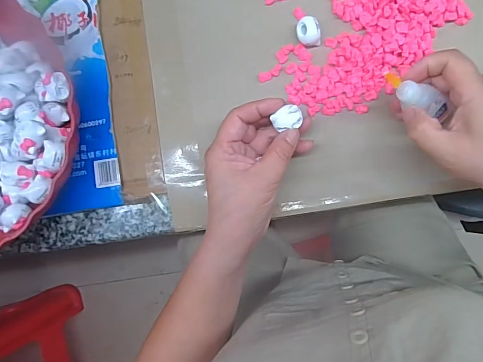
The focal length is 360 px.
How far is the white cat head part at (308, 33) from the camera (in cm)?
34.0
